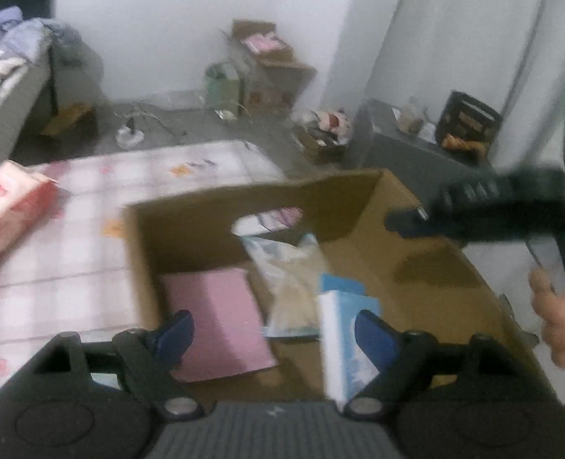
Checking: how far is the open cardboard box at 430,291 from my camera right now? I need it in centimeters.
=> 32.3 centimeters
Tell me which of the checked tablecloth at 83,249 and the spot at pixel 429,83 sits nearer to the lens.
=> the checked tablecloth at 83,249
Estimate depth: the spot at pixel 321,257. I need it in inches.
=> 13.2 inches
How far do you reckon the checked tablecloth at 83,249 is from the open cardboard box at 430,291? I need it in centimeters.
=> 40.8 centimeters
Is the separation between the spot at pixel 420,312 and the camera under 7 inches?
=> no
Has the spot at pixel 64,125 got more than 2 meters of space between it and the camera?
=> no
